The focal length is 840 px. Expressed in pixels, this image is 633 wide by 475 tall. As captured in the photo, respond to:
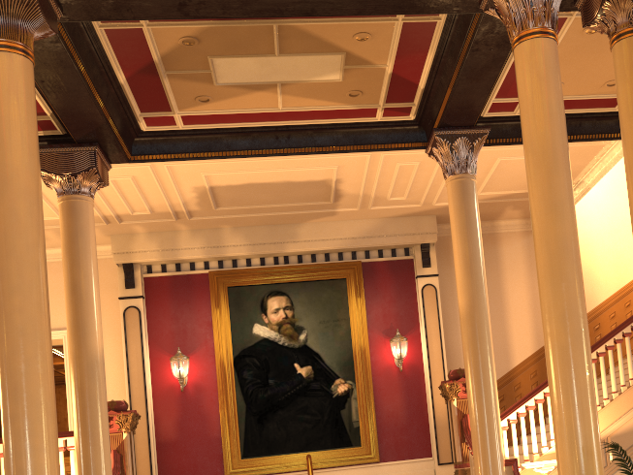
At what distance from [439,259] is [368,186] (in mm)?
2702

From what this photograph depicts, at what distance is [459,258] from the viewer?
9681 mm

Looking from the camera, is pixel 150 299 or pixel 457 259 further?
pixel 150 299

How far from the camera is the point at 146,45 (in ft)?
27.9

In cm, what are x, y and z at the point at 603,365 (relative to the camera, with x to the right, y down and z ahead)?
(378, 163, 1066)

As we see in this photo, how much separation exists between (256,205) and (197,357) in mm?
2744

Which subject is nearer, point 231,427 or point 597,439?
point 597,439

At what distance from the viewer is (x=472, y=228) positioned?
383 inches

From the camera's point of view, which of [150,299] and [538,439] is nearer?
[538,439]

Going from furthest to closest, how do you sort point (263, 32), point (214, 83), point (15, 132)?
point (214, 83)
point (263, 32)
point (15, 132)

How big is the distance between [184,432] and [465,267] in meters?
6.37

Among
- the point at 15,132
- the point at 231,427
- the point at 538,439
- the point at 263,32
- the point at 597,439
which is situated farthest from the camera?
the point at 231,427

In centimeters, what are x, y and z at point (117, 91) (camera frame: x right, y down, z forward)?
(-195, -139, 922)

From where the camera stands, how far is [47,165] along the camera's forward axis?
9.68m

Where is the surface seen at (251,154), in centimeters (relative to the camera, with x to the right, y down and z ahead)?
(-74, -92, 1040)

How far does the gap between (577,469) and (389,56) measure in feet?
15.5

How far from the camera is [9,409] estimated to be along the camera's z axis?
599 cm

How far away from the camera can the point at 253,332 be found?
14.3 meters

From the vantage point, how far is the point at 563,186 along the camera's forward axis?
6.50 meters

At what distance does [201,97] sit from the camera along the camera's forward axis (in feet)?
31.3

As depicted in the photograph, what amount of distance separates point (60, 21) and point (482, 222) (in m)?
9.19

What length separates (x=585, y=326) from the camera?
6245 millimetres

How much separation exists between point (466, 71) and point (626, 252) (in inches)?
312
